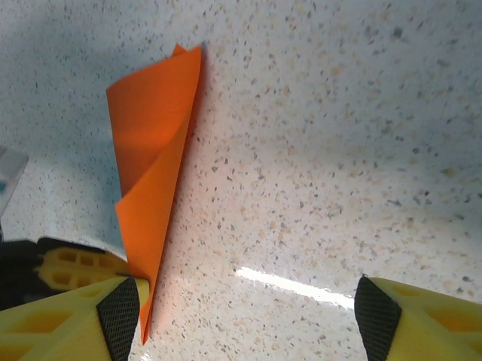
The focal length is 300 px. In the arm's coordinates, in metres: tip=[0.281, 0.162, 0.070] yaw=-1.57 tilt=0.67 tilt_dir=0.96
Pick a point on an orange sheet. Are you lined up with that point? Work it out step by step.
Orange sheet: at (149, 101)
Where the gripper would land if lowered straight down: (316, 242)
Gap right in the image ≈ -0.108 m
Gap up in the image ≈ 0.079 m
Image right, in the arm's axes = (cos(yaw), sin(yaw)) = (cos(-1.57), sin(-1.57)) = (0.001, -1.000)
Image up, in the arm's axes = (-sin(yaw), cos(yaw)) = (1.000, 0.001)
Move = gap right × image right + gap up × image up = -0.108 × (0.001, -1.000) + 0.079 × (1.000, 0.001) = (0.079, 0.108) m
Goal = tip + move = (0.281, 0.162) + (0.079, 0.108) = (0.360, 0.270) m
Length of the move = √(0.079² + 0.108²) = 0.134 m
Lined up (within 0.02 m)? 0.134 ≥ 0.02, so no
